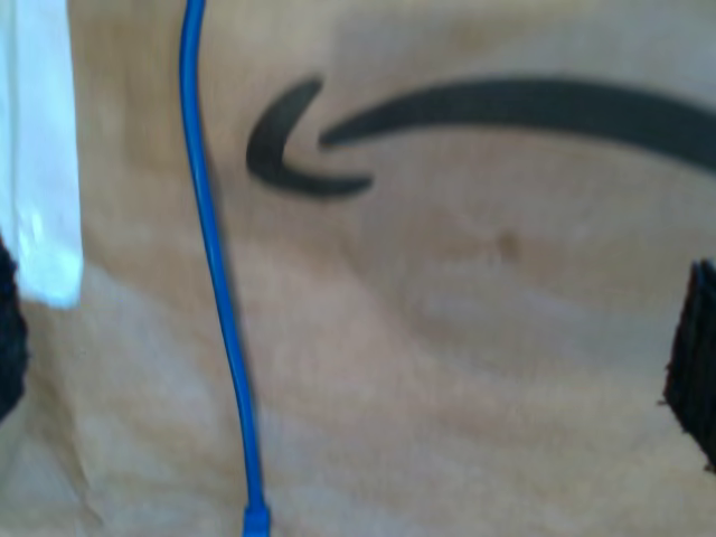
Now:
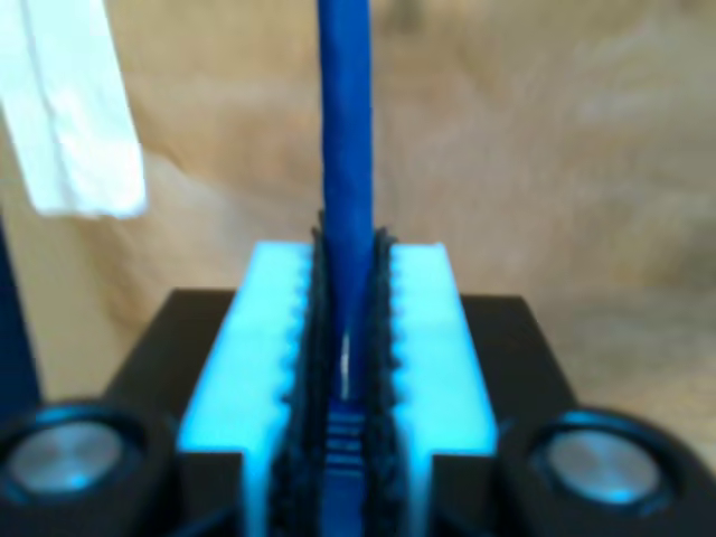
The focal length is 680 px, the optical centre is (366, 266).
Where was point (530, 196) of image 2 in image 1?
[392, 350]
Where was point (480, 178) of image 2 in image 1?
[357, 330]
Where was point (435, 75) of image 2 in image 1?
[335, 252]
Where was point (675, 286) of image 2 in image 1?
[488, 437]
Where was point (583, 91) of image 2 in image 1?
[440, 288]
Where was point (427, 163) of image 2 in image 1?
[319, 311]
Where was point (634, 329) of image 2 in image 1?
[455, 461]
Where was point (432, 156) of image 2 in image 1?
[324, 306]
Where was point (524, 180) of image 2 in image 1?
[389, 338]
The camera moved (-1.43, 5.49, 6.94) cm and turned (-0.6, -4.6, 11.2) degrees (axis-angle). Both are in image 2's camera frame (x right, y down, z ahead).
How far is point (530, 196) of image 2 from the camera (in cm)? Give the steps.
Match in image 1: (392, 350)
Lens distortion: small
Without the rotation = (392, 350) rotated by (0.6, 4.6, -11.2) degrees = (462, 331)
Shift in y = 331 − 196 = 135 px
Pixels from centre = 331 − 266 = 65 px
Depth = (focal length × move down − pixels from centre × move ahead) / shift = (680 × 5.49 − 65 × 6.94) / 135 = (3733.2 − 451.1) / 135 = 3282.1 / 135 = 24.3 cm
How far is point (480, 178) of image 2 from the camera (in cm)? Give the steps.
Match in image 1: (357, 330)
Lens distortion: small
Without the rotation = (357, 330) rotated by (0.6, 4.6, -11.2) degrees = (423, 318)
Shift in y = 318 − 178 = 140 px
Pixels from centre = 318 − 266 = 52 px
Depth = (focal length × move down − pixels from centre × move ahead) / shift = (680 × 5.49 − 52 × 6.94) / 140 = (3733.2 − 360.88) / 140 = 3372.32 / 140 = 24.1 cm
